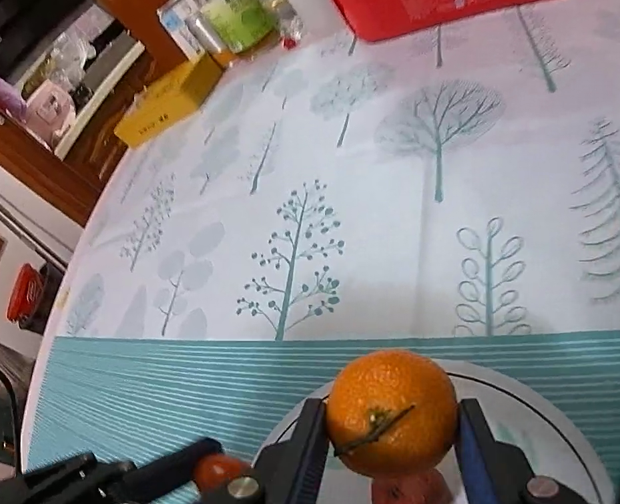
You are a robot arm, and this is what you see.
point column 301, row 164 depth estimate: 33.3 cm.
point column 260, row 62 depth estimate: 53.2 cm.
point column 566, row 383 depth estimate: 14.6 cm.
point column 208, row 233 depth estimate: 35.5 cm.
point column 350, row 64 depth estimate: 39.3 cm.
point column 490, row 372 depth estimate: 17.0 cm.
